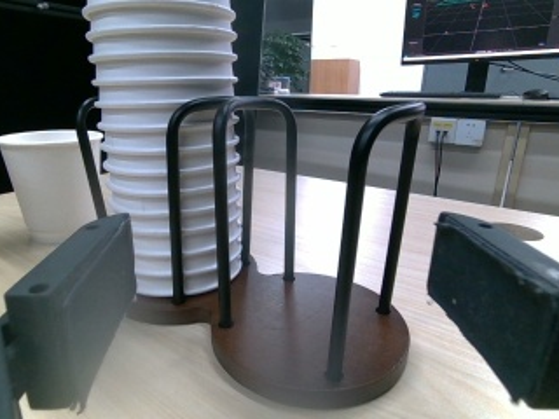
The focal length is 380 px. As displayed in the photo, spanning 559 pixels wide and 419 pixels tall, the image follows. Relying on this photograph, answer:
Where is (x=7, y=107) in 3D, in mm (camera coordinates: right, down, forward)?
(-795, -300, 1043)

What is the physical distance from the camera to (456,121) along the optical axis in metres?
1.38

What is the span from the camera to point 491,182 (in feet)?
4.58

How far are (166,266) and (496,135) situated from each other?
1.42m

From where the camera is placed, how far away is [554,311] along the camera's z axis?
66 mm

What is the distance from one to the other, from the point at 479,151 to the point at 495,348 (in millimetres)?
1485

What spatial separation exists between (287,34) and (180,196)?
16.383 feet

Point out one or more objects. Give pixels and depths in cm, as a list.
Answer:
- dark two-slot cup holder (311, 336): 20.0 cm
- single white paper cup (49, 182): 30.7 cm
- monitor (489, 30): 158.9 cm

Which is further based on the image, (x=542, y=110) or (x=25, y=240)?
(x=542, y=110)

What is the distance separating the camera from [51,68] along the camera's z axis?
1133 millimetres

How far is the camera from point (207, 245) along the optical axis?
0.23m

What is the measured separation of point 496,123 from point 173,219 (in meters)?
1.42

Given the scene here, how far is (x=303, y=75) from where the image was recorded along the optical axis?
14.778 ft

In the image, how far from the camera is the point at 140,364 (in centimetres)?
19.0

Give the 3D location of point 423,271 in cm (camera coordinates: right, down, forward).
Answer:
(11.1, 4.8, 30.3)

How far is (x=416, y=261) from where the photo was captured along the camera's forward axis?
0.32 metres

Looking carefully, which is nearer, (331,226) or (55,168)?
(55,168)
